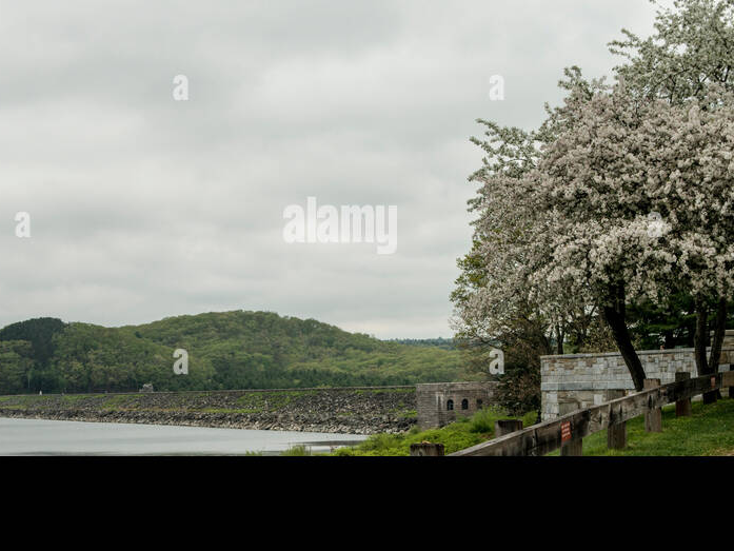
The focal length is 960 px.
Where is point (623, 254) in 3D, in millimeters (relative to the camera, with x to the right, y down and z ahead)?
(5430, -444, 20501)

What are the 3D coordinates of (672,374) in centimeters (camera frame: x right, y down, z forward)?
(1003, 325, 3191)

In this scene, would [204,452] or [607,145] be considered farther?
[204,452]

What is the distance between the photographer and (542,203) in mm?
21899

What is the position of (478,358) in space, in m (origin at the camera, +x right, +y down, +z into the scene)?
(6.85, 5.10, 59.21)

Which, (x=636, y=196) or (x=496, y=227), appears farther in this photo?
(x=496, y=227)

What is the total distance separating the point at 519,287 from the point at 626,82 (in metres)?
5.78

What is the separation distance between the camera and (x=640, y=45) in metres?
26.0

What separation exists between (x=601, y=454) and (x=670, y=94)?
1300cm

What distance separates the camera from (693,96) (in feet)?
83.0

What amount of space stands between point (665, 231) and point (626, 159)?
6.27 feet

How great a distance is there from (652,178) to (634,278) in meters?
2.12

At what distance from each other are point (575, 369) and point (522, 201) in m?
14.9

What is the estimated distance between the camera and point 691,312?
153 ft

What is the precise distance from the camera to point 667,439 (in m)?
16.7

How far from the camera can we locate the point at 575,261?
20.5 meters

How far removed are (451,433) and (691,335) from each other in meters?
17.4

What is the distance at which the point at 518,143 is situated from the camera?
87.0ft

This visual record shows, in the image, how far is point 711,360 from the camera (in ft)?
80.5

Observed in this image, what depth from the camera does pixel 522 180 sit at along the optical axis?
893 inches
